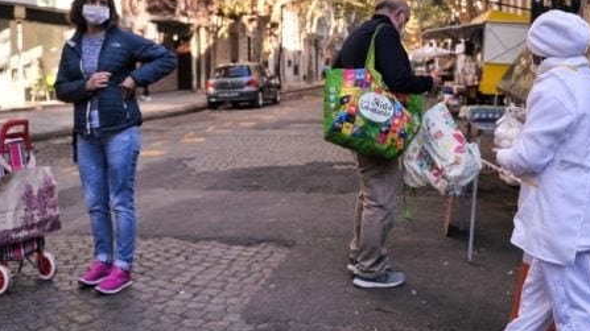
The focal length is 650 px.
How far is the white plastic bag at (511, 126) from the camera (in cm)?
356.6
